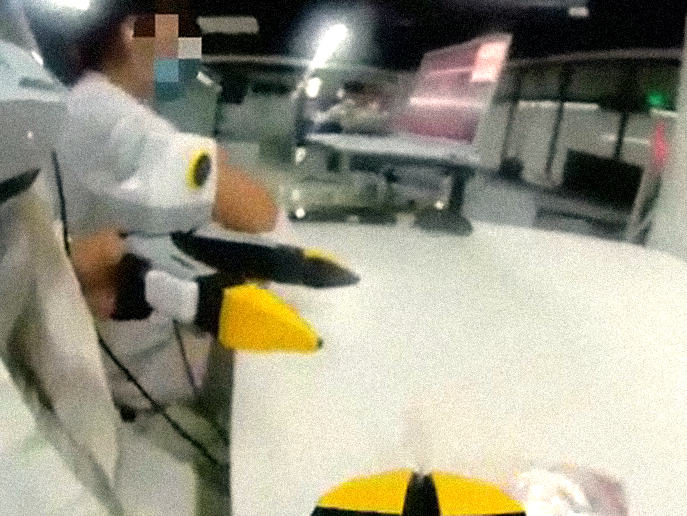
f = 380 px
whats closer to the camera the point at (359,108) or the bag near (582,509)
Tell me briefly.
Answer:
The bag near (582,509) sits closer.
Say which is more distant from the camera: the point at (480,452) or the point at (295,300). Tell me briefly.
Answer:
The point at (295,300) is farther.
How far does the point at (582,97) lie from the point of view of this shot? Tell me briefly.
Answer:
The point at (582,97) sits about 3.18 m away.
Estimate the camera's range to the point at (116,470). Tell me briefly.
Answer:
0.24 m, roughly.
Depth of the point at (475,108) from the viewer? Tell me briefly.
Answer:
Its depth is about 0.62 m.
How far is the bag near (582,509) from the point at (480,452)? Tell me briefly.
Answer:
The distance is about 0.06 m.
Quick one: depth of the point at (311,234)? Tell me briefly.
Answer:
Roughly 0.51 m from the viewpoint.
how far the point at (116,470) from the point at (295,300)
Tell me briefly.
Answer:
Around 0.22 m.
